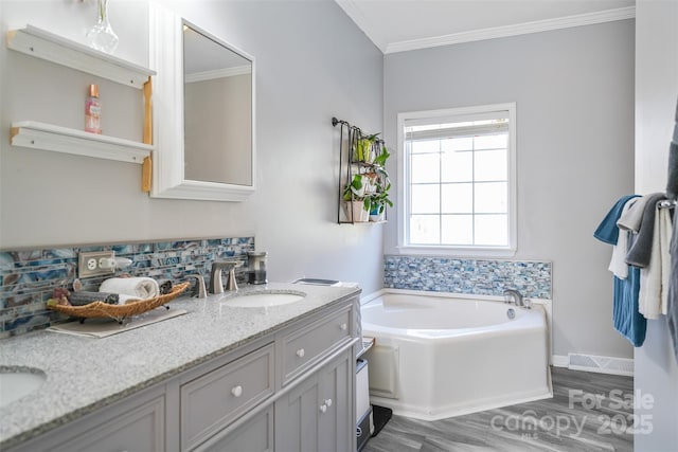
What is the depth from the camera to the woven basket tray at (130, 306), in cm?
111.2
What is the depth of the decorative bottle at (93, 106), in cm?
124.2
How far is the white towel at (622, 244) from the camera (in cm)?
194.0
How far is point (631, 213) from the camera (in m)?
1.640
